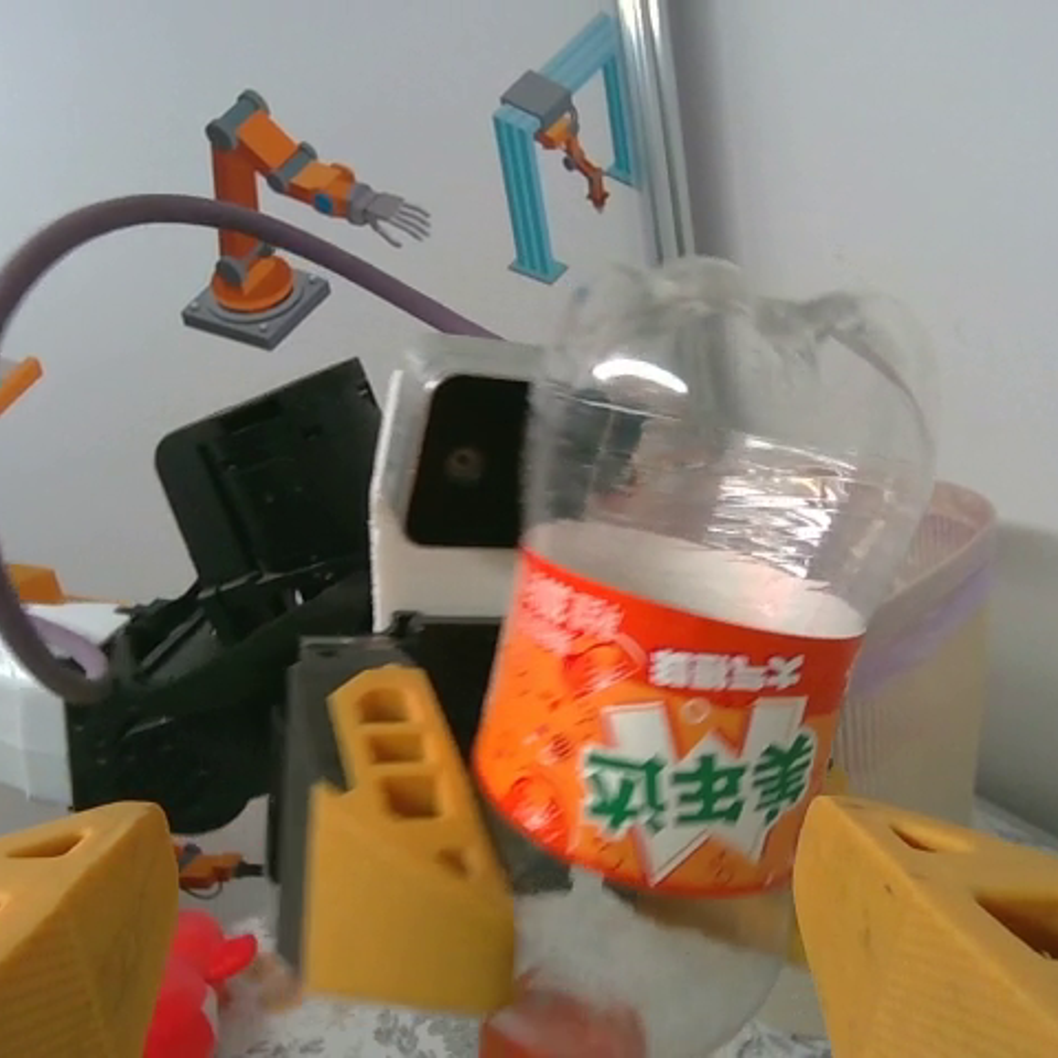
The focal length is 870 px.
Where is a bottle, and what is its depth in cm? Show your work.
Position in the image: (730, 441)
Opposite edges: (500, 641), (842, 695)
Size in the image = √((842 - 500)² + (695 - 641)²) = 346 px
Actual size ≈ 5.3 cm
Depth = focal length · actual size / size in the image = 870 · 5.3 / 346 = 13.3 cm
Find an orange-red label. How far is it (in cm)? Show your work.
Position in the image: (651, 743)
Opposite edges: (490, 696), (821, 781)
Size in the image = √((821 - 490)² + (781 - 696)²) = 342 px
Actual size ≈ 5.3 cm
Depth = focal length · actual size / size in the image = 870 · 5.3 / 342 = 13.5 cm
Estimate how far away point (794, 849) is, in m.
0.133
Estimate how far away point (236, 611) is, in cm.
27.1
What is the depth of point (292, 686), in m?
0.163
